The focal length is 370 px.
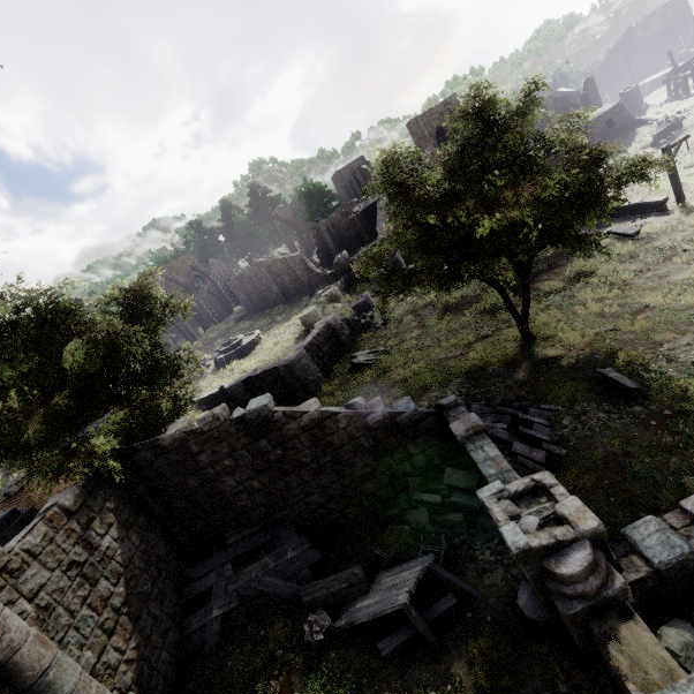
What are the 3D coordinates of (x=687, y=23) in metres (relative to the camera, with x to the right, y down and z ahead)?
(57.19, -54.34, 63.03)

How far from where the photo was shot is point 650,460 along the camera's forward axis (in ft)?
29.9

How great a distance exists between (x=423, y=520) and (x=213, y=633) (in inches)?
244

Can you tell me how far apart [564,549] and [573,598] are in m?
0.63

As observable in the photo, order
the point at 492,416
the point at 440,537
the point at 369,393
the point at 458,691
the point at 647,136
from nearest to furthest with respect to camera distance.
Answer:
the point at 458,691 < the point at 440,537 < the point at 492,416 < the point at 369,393 < the point at 647,136

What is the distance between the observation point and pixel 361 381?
19.8 meters

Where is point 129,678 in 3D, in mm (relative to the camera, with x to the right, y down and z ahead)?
(-4680, 7132, 7840)

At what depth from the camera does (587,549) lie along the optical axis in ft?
17.8

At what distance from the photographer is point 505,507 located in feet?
21.0

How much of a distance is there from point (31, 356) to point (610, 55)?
102323 millimetres

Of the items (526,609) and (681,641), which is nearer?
(681,641)

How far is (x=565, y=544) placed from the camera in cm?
559

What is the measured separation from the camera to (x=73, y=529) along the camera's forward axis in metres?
8.36

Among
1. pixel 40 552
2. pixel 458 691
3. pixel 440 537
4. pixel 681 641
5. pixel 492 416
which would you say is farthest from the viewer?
pixel 492 416

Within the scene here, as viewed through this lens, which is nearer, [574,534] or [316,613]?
[574,534]

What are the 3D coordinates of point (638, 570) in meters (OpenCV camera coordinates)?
(4.96, 3.80, 6.34)

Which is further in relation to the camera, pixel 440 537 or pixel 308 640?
pixel 440 537

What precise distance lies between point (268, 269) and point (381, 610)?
127 feet

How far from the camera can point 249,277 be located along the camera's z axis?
43.8 meters

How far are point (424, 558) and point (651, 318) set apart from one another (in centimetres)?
1238

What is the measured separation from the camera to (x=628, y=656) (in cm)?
483

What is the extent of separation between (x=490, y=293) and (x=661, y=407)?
11240mm

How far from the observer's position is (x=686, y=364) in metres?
11.1
